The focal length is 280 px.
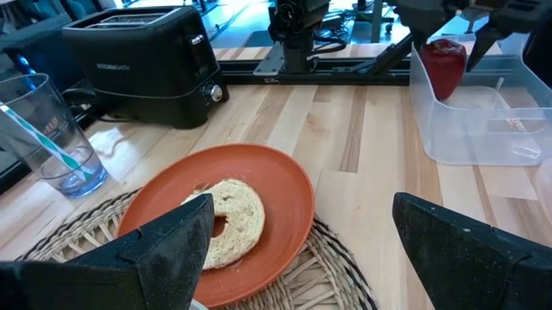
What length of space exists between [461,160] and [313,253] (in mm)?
204

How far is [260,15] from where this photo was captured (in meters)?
3.749

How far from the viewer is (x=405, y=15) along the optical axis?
334 millimetres

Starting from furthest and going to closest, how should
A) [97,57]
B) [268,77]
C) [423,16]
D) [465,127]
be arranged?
1. [268,77]
2. [97,57]
3. [423,16]
4. [465,127]

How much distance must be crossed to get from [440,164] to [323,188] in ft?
0.465

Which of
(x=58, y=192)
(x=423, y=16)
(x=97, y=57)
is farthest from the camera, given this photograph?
(x=97, y=57)

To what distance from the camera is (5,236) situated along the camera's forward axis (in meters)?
0.342

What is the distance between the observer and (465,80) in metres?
0.438

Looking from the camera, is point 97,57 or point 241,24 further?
point 241,24

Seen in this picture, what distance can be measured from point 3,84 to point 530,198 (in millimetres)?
589

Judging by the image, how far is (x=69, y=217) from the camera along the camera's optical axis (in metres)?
0.352

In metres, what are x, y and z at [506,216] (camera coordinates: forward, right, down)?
(0.268, 0.221, 0.057)

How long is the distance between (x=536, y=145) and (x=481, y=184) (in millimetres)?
65

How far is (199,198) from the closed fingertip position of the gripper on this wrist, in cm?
4.0

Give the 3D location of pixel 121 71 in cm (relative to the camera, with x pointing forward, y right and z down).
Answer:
(43.0, -24.4, -13.3)

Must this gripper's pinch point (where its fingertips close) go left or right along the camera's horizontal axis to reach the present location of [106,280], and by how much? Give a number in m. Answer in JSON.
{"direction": "left", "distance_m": 0.042}

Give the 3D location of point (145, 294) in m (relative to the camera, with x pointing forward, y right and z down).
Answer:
(0.062, -0.030, 0.031)

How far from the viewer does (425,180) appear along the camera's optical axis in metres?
0.315

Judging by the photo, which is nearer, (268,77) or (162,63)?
(162,63)

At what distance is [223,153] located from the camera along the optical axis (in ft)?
1.154

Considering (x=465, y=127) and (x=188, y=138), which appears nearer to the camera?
(x=465, y=127)

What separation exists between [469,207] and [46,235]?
1.578 ft

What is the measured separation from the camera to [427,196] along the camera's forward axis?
298 mm

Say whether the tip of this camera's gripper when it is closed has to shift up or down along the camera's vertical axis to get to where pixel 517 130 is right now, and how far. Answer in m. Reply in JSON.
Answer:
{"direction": "up", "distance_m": 0.046}

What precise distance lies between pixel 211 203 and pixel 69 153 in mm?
338

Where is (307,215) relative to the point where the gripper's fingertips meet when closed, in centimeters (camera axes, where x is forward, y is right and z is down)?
(15.3, 1.7, 3.5)

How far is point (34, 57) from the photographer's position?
2558 millimetres
